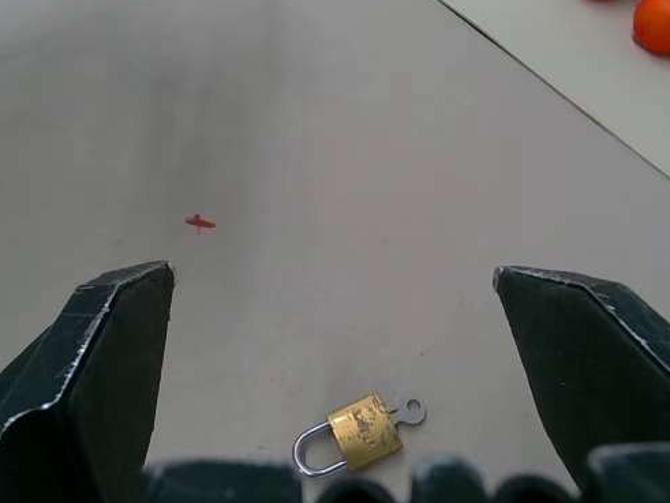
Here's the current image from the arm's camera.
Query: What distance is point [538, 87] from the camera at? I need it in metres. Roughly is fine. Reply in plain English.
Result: I'd estimate 0.33 metres.
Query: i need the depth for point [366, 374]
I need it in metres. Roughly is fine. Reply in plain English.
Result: It's about 0.21 metres away.
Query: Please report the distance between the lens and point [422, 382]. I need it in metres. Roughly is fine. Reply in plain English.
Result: I'd say 0.21 metres.
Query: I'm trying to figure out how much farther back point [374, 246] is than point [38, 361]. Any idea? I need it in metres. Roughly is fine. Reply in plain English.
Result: Roughly 0.19 metres farther from the camera.
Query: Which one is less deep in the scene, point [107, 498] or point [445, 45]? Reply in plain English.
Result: Going with point [107, 498].
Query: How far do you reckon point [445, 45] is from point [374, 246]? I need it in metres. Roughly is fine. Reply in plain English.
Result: They're about 0.17 metres apart.
